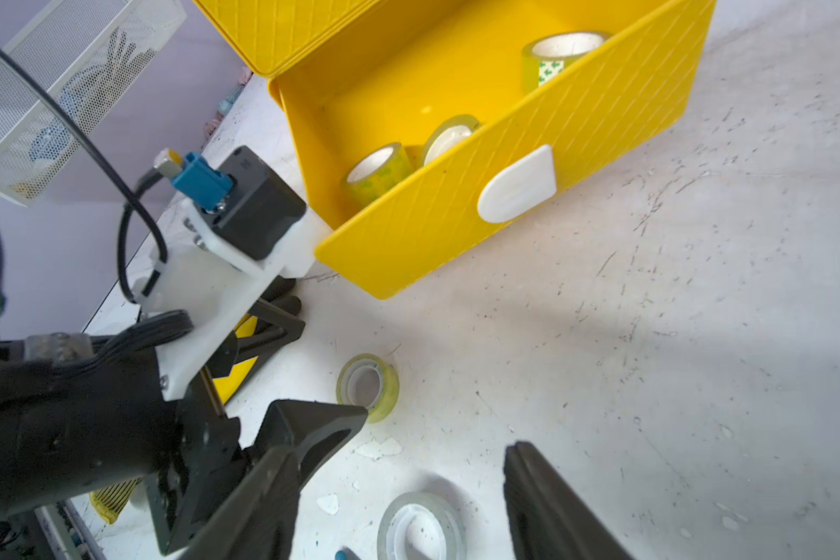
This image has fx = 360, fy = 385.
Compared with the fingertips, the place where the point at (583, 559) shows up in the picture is lower.
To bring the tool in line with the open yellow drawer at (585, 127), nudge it right.
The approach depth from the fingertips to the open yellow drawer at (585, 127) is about 10 cm.
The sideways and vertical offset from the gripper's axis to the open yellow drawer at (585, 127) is 8 cm to the right and 6 cm up.
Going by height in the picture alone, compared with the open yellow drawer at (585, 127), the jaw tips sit lower.
